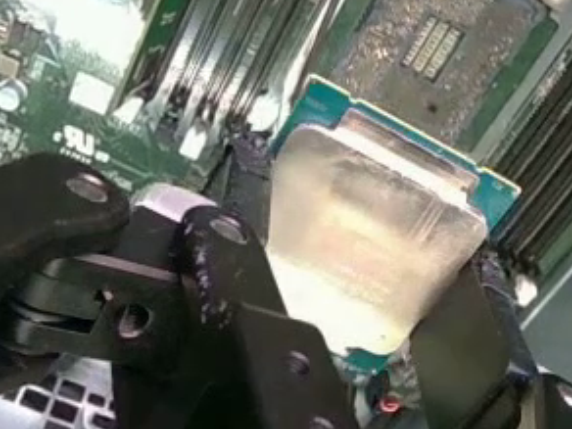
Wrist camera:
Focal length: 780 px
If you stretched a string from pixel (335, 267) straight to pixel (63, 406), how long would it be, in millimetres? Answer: 228 mm
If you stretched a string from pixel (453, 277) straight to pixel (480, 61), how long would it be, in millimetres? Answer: 131 mm
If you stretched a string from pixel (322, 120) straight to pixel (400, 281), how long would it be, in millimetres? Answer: 35 mm
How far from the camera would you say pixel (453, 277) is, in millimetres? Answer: 150 mm
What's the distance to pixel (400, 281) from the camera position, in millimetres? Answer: 150 mm
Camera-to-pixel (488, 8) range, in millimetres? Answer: 251 mm
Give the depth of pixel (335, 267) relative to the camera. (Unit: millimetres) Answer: 148 mm
